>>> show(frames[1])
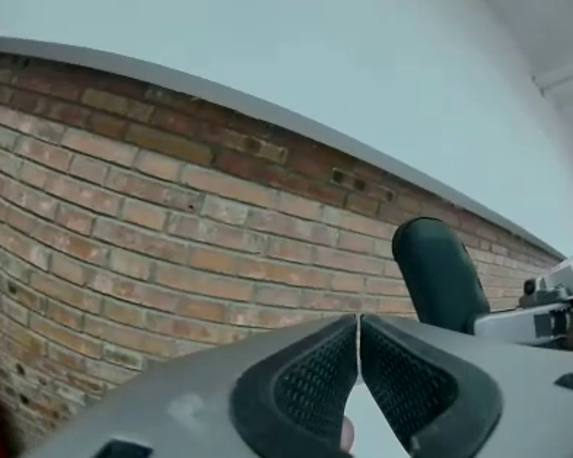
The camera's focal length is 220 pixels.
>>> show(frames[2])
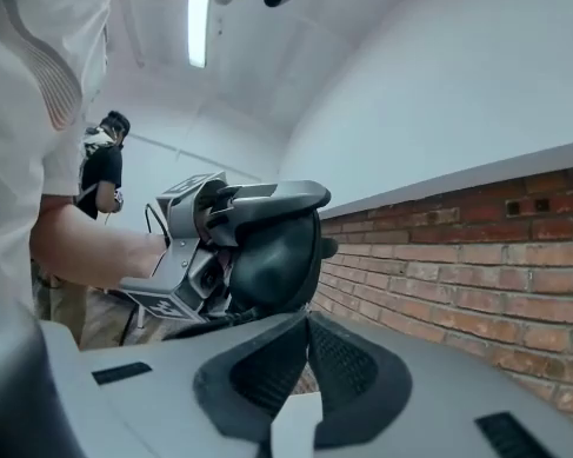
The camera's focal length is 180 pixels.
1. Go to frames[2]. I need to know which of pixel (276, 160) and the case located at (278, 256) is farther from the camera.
Pixel (276, 160)
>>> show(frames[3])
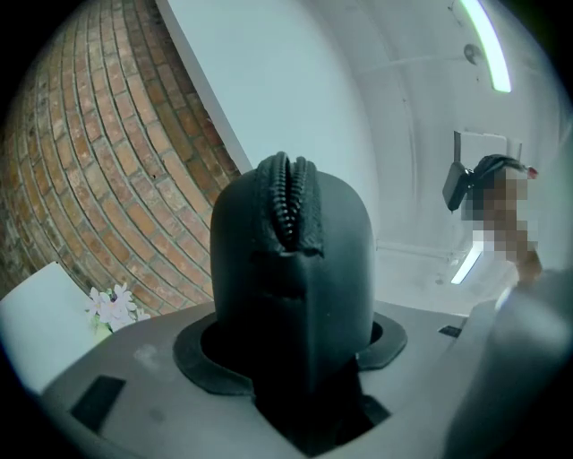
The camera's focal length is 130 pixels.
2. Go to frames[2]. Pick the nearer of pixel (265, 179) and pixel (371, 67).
Pixel (371, 67)
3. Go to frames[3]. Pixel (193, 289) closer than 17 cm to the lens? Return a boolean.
False
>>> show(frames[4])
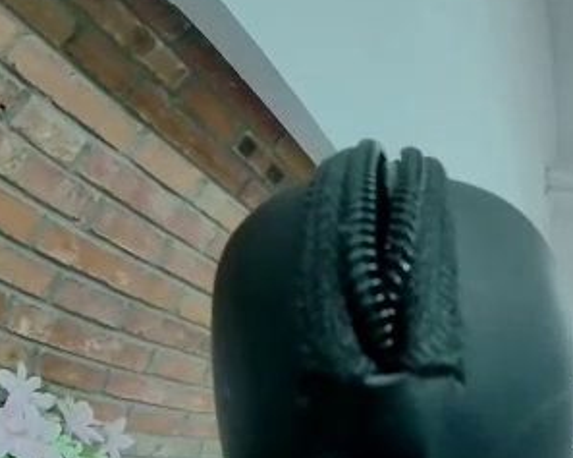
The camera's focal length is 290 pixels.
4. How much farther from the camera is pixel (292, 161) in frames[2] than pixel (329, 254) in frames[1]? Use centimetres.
136.9 cm
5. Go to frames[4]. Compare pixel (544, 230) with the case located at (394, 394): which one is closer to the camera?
The case located at (394, 394)
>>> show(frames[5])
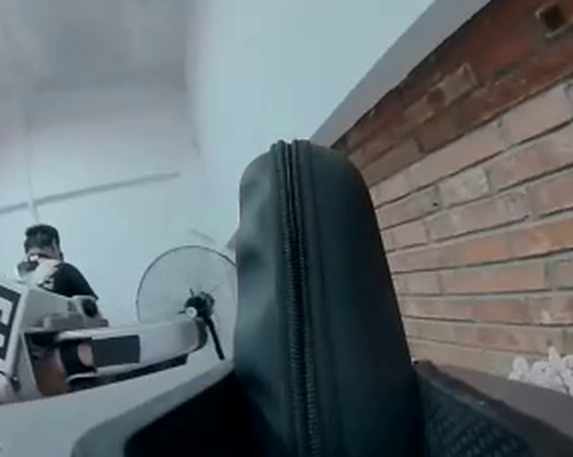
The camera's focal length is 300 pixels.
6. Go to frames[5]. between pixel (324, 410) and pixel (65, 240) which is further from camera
Pixel (65, 240)
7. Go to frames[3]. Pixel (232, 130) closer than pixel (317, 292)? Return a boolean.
False
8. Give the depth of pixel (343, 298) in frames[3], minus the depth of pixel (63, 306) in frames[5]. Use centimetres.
-15.7 cm
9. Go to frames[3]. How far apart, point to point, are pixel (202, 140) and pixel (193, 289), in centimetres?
About 53.0 cm
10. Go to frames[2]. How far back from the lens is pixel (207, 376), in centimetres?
About 4.7 cm
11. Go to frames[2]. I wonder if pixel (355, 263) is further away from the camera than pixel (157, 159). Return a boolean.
False
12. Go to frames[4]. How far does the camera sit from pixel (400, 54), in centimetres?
About 54.5 cm
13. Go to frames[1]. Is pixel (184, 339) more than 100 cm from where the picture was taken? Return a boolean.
False
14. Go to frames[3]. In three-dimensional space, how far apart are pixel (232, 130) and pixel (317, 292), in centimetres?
About 44.0 cm
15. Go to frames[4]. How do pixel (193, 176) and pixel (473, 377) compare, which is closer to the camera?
Pixel (473, 377)
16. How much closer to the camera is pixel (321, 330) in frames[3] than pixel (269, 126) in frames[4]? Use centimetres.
51.7 cm
